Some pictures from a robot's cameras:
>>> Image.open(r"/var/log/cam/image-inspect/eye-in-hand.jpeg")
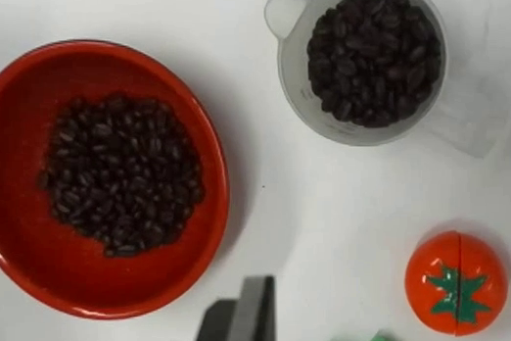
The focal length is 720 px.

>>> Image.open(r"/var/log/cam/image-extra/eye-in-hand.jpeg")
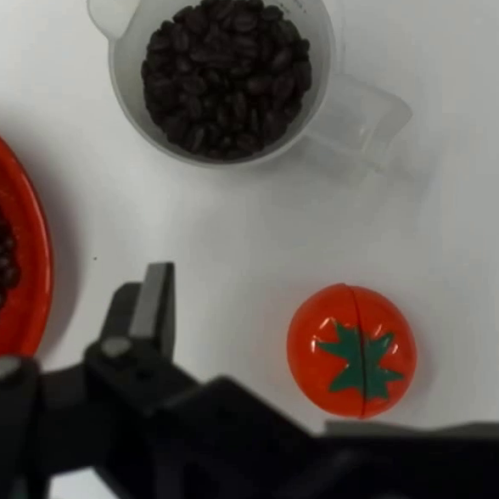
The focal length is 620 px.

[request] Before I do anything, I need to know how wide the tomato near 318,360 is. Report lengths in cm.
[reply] 5.9
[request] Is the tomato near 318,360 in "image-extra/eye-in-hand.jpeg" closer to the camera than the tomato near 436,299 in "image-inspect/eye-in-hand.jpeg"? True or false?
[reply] True.
